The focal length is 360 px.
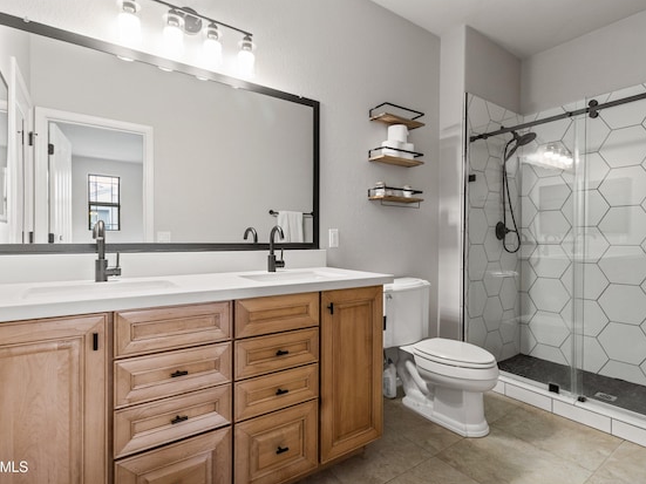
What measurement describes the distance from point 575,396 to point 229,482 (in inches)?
84.0

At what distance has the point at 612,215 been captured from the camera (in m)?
2.47

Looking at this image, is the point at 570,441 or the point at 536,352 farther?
the point at 536,352

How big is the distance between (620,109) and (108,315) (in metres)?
3.25

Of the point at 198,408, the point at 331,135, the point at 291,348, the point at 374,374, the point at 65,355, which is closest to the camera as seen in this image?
the point at 65,355

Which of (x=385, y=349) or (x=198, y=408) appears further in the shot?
(x=385, y=349)

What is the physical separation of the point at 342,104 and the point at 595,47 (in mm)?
2171

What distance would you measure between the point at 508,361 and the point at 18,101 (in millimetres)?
3279

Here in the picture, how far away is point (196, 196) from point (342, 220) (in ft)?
3.05

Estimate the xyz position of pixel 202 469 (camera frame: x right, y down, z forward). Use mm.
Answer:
(-412, 774, 1238)

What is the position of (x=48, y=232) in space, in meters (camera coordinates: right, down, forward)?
(-1.10, -0.04, 1.44)

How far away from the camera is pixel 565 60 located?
9.93 feet

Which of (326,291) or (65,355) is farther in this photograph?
(326,291)

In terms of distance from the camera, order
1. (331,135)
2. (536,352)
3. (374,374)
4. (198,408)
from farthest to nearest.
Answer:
(536,352), (331,135), (374,374), (198,408)

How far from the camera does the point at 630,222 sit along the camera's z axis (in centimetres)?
243

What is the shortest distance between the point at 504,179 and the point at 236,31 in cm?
222

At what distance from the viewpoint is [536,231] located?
277cm

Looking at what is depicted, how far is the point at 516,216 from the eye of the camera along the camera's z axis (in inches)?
113

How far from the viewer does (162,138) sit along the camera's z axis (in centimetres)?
167

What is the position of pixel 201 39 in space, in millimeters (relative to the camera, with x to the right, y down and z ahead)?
(-604, -1003, 1784)

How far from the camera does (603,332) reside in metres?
2.59

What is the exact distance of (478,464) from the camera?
1.76 meters

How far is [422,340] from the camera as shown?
237 cm
